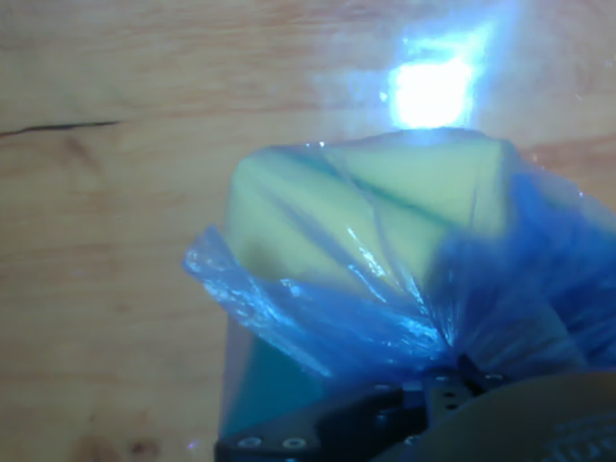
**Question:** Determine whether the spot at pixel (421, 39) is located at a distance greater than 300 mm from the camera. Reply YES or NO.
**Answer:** YES

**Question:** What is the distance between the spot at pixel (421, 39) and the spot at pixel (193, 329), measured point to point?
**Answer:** Around 244 mm.

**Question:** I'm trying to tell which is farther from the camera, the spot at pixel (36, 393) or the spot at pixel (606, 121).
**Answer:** The farther one is the spot at pixel (36, 393).

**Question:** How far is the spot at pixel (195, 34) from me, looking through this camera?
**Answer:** About 383 mm.

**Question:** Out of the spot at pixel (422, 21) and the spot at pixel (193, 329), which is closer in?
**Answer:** The spot at pixel (422, 21) is closer to the camera.

